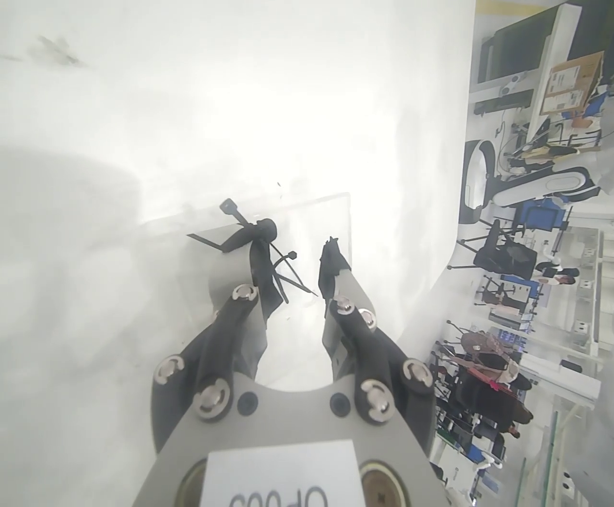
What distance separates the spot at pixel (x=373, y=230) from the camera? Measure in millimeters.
Maybe 246 mm.

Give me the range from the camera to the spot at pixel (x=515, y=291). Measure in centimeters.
About 413.3 cm.

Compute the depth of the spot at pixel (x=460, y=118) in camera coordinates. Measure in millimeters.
346 mm from the camera.

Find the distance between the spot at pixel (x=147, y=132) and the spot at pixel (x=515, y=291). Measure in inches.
Roughly 235.0 in in a straight line.

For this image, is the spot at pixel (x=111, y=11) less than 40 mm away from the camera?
No

